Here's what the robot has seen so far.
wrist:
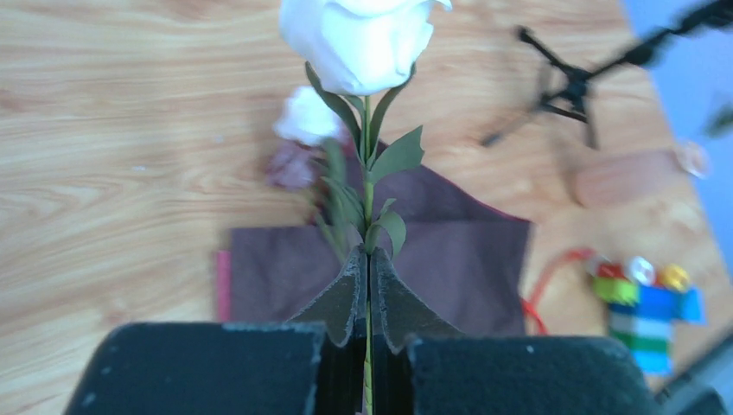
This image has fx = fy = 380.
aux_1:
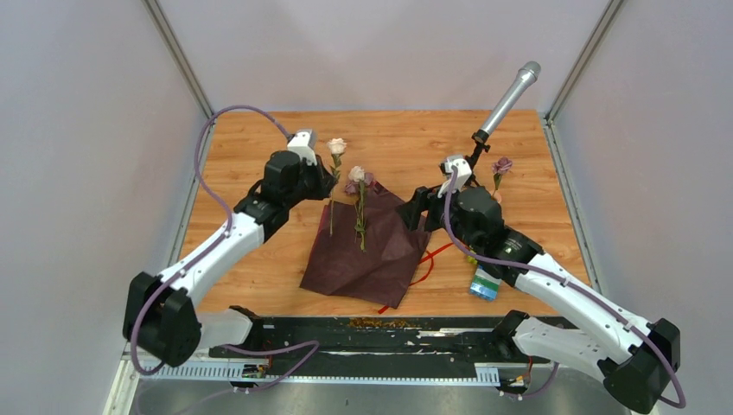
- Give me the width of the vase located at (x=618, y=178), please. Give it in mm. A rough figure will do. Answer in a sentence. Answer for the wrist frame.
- The estimated width of the vase located at (x=618, y=178) is 49 millimetres.
